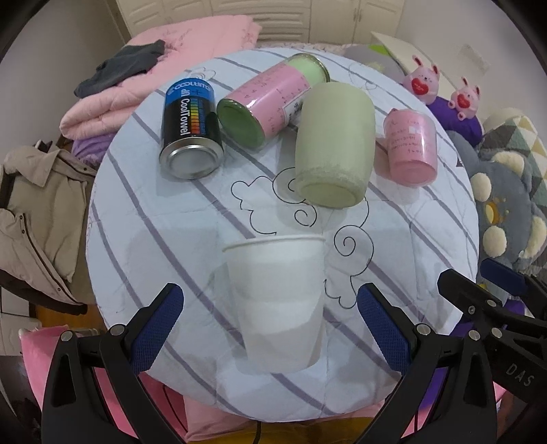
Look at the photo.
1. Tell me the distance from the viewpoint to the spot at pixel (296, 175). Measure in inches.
around 6.7 in
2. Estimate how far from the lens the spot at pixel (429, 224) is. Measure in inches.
around 7.2 in
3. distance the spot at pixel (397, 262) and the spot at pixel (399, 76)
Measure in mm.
around 1045 mm
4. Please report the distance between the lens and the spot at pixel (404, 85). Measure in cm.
around 44.3 cm
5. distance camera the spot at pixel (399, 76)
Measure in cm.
around 68.1 cm
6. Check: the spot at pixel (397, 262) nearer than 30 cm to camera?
yep
